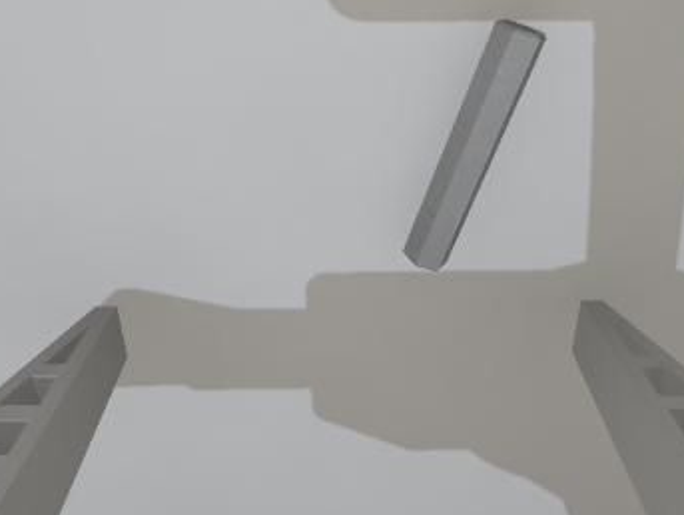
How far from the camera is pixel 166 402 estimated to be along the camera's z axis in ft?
0.457

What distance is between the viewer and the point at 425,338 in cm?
13.0

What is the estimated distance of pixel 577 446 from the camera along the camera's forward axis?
0.479 ft

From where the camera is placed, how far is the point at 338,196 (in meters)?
0.113

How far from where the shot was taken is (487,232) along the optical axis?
0.117 meters

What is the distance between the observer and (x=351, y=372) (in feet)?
0.441

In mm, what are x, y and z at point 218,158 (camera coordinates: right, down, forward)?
(-21, -17, 109)

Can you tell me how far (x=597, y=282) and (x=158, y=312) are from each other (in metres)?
0.085

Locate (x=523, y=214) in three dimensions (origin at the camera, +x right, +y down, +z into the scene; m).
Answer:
(0.033, -0.008, 0.115)

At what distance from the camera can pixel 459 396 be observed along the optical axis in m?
0.138

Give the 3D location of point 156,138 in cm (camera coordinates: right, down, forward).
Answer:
(-3.1, -2.0, 10.7)

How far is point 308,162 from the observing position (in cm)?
10.9

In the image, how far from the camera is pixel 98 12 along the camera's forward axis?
0.096m
